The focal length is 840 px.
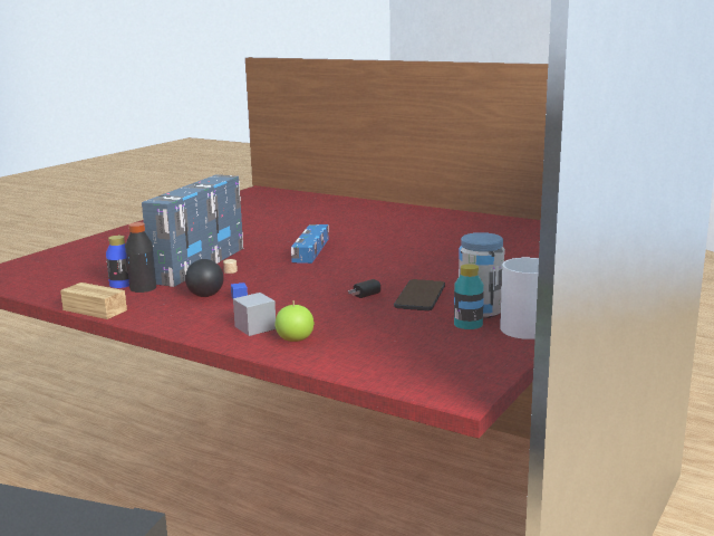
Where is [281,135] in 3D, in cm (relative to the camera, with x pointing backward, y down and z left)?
(-248.4, -39.3, 22.4)

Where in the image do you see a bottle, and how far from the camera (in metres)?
(140, 259), 1.633 metres

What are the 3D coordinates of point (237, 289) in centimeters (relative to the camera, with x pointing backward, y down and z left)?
(-158.6, 4.1, 22.7)

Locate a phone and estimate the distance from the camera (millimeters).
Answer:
(420, 295), 1580 millimeters

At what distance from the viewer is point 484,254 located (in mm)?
1441

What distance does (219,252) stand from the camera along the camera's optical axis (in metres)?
1.830

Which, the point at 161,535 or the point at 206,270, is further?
the point at 206,270

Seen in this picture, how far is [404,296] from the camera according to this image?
157.6cm

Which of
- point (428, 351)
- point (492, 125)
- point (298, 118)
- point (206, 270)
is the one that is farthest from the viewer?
point (298, 118)

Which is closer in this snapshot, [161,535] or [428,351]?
[161,535]

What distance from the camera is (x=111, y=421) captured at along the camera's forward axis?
246.1 centimetres

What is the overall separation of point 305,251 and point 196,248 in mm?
230

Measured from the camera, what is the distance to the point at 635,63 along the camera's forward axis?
3.860 ft

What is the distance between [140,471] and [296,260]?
0.798 meters

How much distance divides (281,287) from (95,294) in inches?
13.99

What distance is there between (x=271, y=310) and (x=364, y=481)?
84.8 cm

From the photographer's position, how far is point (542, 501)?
110.3cm

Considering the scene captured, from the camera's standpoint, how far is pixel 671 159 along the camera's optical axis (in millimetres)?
1473

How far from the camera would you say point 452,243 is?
1.933 meters
